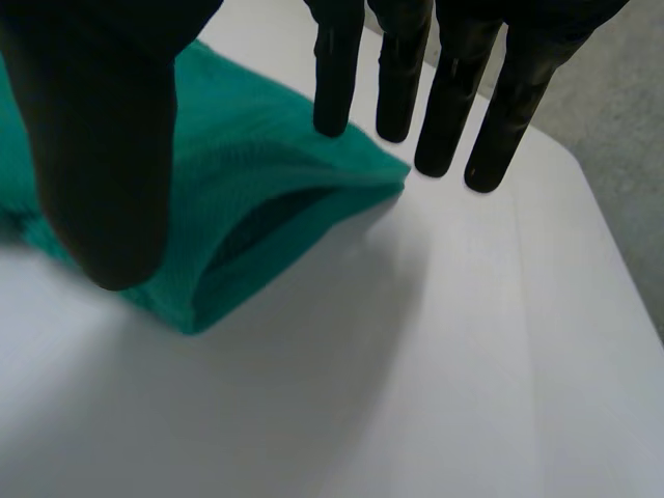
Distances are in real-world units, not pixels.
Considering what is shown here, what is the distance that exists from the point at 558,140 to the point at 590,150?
4.9 cm

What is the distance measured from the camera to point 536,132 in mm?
595

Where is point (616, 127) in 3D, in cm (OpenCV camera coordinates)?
(41.2, -17.0, 57.9)

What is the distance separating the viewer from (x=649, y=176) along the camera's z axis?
60.1cm

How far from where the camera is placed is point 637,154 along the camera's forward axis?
0.590 m

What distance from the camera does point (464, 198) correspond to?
0.314 metres

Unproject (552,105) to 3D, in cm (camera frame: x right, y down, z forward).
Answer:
(32.5, -20.4, 58.9)

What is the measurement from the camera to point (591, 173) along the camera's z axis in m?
0.625

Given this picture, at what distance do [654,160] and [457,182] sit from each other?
0.455 metres

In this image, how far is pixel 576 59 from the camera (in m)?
0.550

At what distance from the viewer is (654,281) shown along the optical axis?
0.687m

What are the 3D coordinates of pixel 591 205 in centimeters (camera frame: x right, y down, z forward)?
(29.4, -4.4, 45.3)

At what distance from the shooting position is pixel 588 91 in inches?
22.29

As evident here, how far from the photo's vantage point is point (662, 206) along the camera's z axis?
24.34 inches
